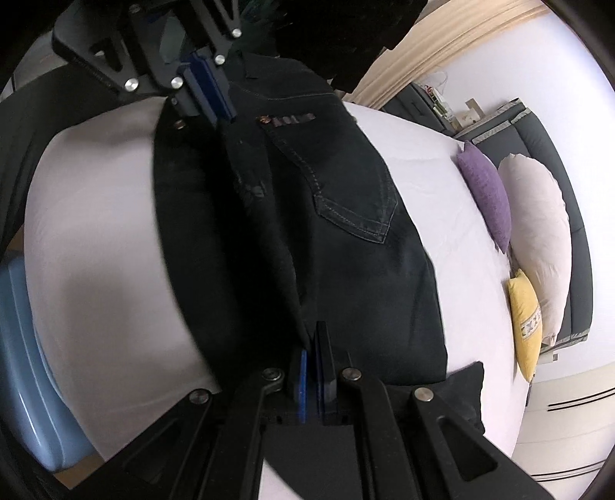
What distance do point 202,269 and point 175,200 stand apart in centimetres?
5.3

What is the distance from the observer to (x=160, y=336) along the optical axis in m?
0.120

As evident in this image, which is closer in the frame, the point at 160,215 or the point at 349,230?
the point at 160,215

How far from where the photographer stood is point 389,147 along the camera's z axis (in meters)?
0.335

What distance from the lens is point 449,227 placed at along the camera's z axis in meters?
0.384

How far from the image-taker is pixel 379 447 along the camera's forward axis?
0.152 ft

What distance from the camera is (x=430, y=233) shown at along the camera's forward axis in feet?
1.084

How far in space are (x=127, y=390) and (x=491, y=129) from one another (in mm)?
2136

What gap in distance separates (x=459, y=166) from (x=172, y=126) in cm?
75.5

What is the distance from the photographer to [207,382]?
0.417 ft

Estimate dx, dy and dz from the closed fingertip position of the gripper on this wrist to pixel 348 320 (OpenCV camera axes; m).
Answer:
(0.032, 0.007, 0.057)

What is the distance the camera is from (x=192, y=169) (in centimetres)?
15.2

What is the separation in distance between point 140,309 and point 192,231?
0.060m

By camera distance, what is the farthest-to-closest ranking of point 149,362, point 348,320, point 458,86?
point 458,86
point 348,320
point 149,362

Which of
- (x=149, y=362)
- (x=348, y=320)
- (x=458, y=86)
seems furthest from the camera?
(x=458, y=86)

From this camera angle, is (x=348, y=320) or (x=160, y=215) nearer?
(x=160, y=215)

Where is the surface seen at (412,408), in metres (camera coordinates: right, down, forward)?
(0.034, 0.046, 0.062)

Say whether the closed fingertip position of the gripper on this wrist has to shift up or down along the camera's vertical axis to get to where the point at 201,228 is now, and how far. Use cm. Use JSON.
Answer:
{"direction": "up", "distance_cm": 6.1}

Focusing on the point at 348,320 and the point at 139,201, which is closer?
the point at 139,201

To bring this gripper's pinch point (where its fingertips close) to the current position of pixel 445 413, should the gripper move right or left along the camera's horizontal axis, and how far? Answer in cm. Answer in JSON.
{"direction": "right", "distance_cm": 4.2}

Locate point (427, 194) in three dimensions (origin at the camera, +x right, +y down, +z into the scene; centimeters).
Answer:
(20.8, -12.4, 36.6)

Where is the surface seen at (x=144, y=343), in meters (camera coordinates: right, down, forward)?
(-0.097, 0.046, 0.113)

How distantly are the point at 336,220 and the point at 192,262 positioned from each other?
0.401 ft

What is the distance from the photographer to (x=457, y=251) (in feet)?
1.257

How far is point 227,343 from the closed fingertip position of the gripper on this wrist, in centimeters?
5.0

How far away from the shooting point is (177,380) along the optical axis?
11.8 centimetres
